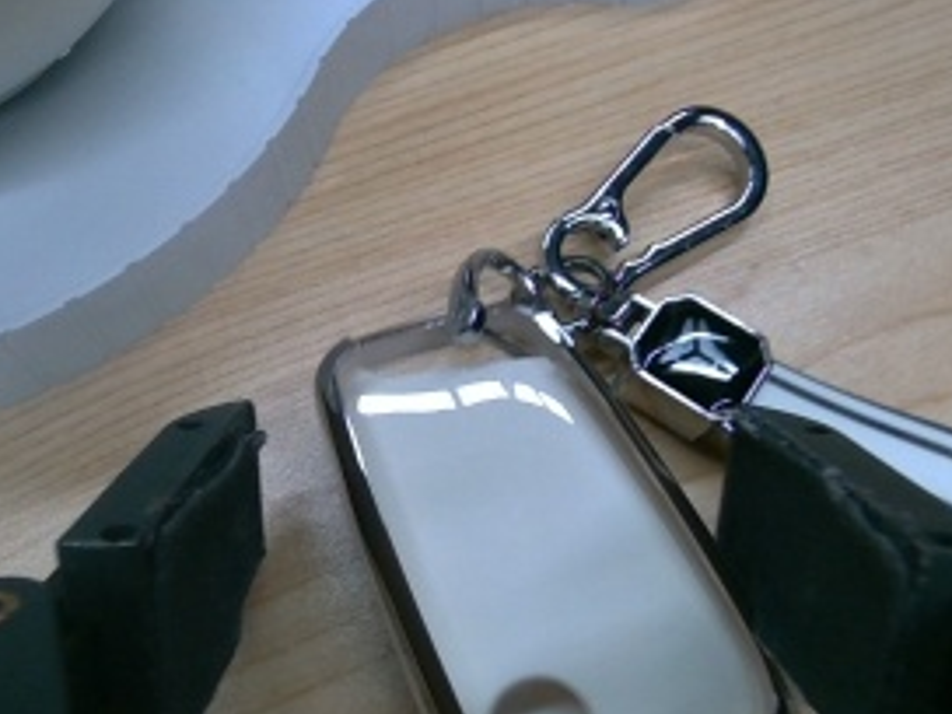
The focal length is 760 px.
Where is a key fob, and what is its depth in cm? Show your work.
Location: (544, 572)
Edge pixels: (393, 623), (675, 483)
Apparent span = √((675 - 393)² + (623 - 483)²) = 315 px
Real span ≈ 3.8 cm
Depth = focal length × real span / apparent span = 760 × 3.8 / 315 = 9.2 cm
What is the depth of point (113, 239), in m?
0.114
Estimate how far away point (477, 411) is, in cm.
10.1
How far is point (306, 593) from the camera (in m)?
0.105
